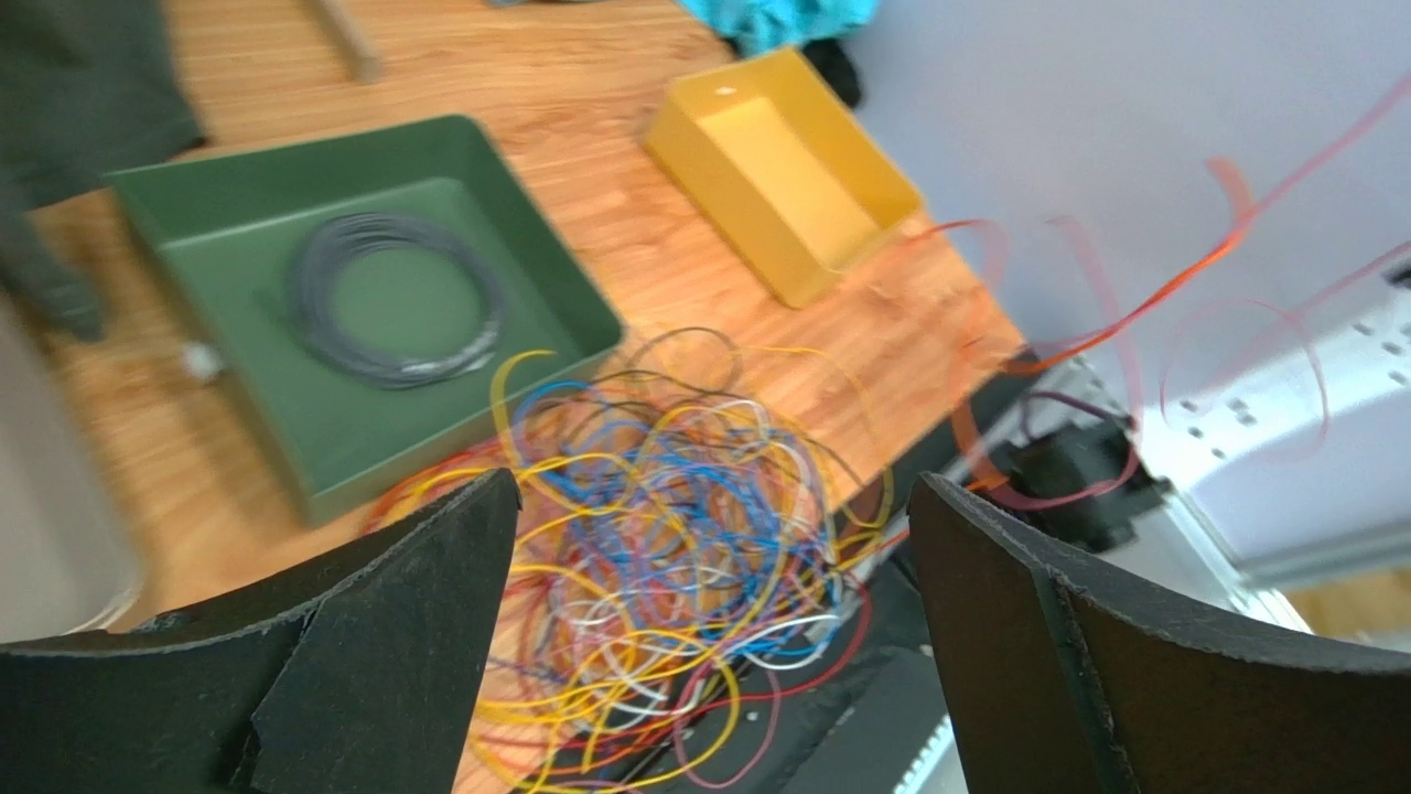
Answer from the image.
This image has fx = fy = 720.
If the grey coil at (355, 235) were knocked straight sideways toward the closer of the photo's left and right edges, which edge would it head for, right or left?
Left
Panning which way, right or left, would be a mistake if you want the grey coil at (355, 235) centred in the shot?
Right
